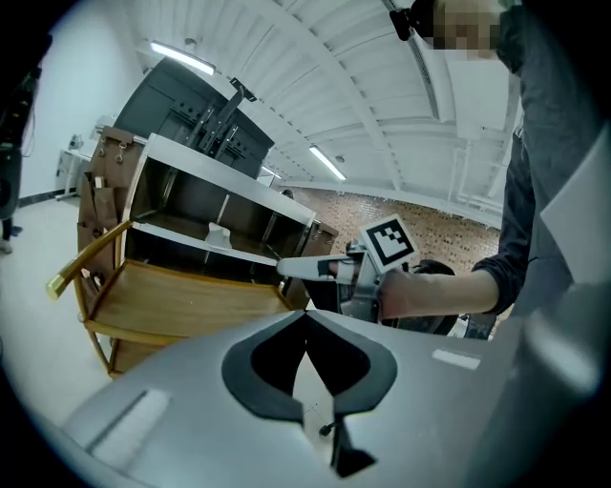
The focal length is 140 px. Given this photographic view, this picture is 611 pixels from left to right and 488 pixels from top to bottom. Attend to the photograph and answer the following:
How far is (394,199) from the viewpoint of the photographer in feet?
10.343

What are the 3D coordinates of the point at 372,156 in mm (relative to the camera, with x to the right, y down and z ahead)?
(1503, -1927, 2777)

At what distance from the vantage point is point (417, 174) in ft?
8.147

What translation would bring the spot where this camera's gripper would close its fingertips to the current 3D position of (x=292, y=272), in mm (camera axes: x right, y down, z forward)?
(-26, -12, 89)

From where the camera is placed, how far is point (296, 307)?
907 millimetres

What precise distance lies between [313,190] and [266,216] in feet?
14.577

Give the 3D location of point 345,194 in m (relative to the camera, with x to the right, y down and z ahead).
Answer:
(1.198, -1.452, 4.168)

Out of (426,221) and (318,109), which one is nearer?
(318,109)

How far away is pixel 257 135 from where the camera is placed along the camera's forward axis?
3.619ft

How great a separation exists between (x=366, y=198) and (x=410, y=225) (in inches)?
55.12

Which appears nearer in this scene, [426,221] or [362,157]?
[426,221]

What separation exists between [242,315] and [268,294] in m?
0.210

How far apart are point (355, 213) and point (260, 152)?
3.135 meters

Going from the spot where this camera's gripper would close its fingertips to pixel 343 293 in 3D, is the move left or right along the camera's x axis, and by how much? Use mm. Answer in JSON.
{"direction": "right", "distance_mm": 44}

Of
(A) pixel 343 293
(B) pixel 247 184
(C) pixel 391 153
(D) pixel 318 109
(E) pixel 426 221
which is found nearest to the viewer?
(A) pixel 343 293

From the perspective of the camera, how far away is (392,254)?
0.526 ft

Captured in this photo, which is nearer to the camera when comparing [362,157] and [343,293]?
[343,293]

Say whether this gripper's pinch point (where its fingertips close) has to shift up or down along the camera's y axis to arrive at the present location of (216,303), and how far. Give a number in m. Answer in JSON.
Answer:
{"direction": "down", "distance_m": 0.150}

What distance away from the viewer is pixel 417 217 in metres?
2.724

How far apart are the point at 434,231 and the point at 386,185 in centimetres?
167.1

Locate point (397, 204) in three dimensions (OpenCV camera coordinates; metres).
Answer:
(2.230, -0.928, 3.092)

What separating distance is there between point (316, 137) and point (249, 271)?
332.9cm

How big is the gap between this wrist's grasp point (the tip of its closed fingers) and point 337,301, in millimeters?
94

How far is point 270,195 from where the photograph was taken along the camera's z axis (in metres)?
0.563

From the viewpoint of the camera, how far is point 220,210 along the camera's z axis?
0.843 meters

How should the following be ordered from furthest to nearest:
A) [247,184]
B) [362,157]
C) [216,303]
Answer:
[362,157]
[247,184]
[216,303]

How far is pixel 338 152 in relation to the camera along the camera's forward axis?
3216 mm
